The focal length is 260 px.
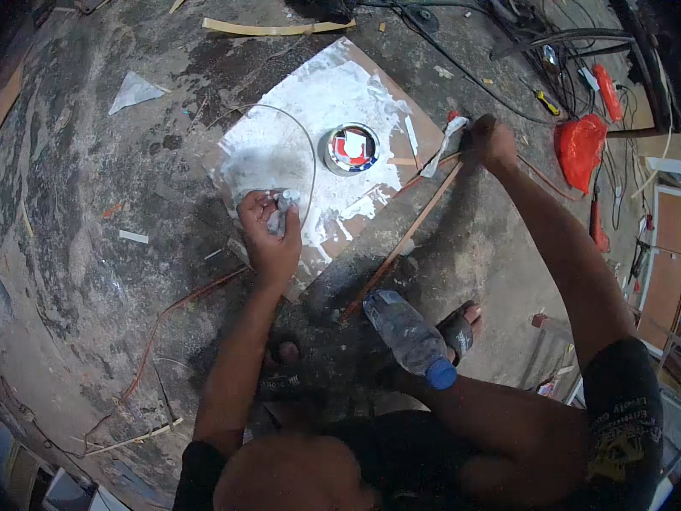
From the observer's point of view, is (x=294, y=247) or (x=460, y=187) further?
(x=460, y=187)

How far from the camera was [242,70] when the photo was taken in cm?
34.4

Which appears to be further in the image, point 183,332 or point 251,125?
point 183,332

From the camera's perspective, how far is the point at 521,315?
607mm

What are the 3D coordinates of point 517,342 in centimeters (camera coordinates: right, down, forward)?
(54.2, 26.0, 63.1)

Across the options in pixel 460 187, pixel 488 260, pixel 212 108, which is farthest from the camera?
pixel 488 260

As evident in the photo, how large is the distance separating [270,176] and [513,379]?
93.4cm

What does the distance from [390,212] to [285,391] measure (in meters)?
0.408

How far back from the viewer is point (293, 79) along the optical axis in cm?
36.5

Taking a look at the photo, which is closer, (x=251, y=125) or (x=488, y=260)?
(x=251, y=125)

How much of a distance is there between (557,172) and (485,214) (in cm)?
35.2

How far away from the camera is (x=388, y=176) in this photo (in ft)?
1.395

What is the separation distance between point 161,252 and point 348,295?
1.138ft

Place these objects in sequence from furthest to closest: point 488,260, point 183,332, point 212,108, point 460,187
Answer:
point 488,260 → point 460,187 → point 183,332 → point 212,108

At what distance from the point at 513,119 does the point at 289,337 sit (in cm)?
70.9

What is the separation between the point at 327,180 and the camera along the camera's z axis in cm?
41.0

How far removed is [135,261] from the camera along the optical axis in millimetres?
369

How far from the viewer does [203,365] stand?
1.427 feet

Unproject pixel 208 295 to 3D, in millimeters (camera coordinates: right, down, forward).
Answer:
(-232, 69, 415)

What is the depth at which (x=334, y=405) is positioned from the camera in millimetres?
512

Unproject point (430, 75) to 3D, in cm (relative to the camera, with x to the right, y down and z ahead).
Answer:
(17.8, -36.0, 40.9)

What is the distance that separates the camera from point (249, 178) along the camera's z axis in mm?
386

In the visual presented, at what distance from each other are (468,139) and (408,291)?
13.26 inches
